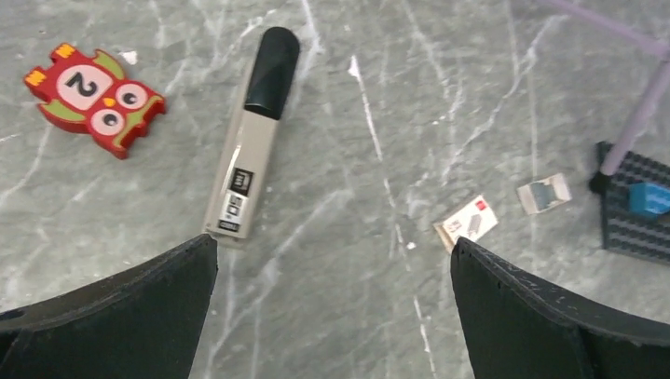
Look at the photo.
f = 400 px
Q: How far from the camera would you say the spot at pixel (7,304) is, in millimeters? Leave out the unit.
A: 236
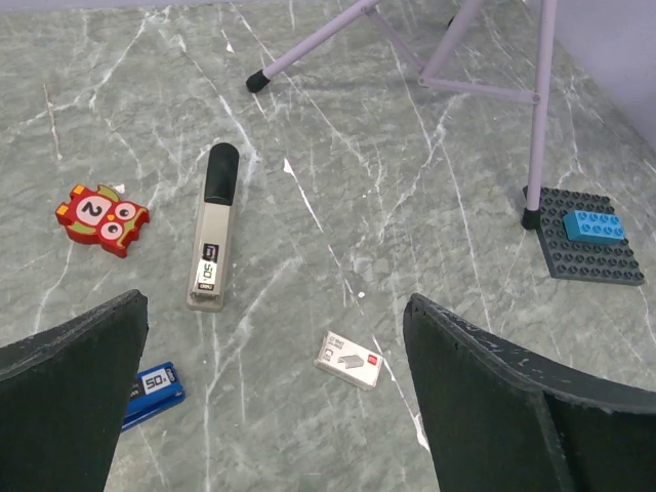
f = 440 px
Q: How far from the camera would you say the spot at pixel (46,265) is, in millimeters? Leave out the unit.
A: 362
